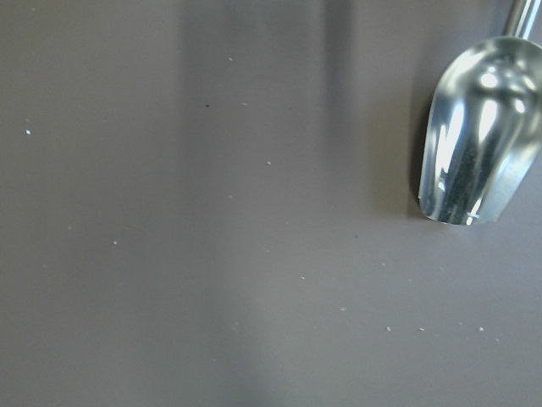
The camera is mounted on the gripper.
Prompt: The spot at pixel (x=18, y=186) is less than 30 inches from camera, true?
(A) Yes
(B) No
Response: A

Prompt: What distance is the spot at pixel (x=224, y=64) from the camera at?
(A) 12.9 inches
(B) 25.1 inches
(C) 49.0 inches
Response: A

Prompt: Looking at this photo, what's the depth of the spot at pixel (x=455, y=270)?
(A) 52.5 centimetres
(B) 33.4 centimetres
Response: B

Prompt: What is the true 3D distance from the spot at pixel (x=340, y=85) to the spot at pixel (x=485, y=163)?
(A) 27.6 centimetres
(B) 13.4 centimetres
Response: B

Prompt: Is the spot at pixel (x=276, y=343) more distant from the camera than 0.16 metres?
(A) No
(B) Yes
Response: B

